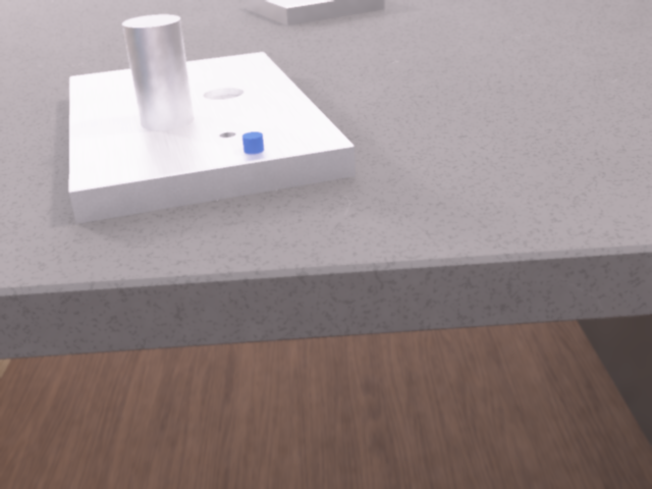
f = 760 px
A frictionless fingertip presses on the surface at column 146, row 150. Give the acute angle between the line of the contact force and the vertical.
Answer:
~0 deg.
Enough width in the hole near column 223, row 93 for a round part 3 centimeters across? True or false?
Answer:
False.
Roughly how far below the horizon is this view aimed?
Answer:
~28 deg.
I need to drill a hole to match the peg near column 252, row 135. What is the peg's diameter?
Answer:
~1 centimeter.
